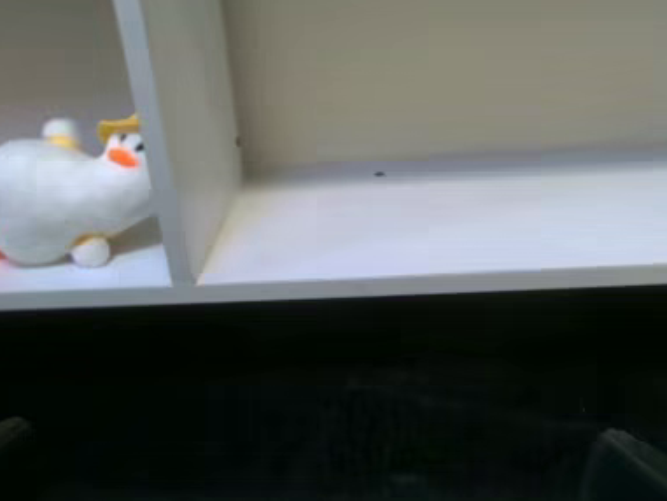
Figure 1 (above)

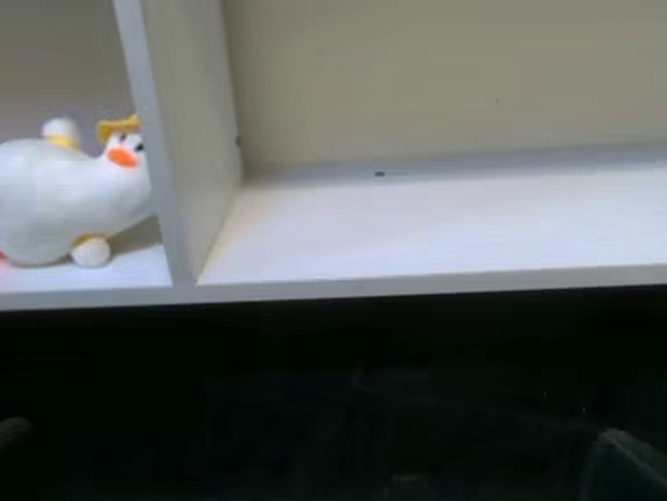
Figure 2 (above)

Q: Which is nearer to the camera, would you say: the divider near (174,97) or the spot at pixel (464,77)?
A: The divider near (174,97) is nearer the lens.
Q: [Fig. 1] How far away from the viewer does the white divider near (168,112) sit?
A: Looks like 29.5 cm.
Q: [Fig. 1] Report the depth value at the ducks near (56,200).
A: Somewhere near 32.2 cm.
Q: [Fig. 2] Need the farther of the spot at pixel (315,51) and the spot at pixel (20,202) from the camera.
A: the spot at pixel (315,51)
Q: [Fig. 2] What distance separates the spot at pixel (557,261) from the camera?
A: The depth is 31.2 cm.
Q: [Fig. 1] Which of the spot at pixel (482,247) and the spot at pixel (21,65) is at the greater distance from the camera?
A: Looks like the spot at pixel (21,65).
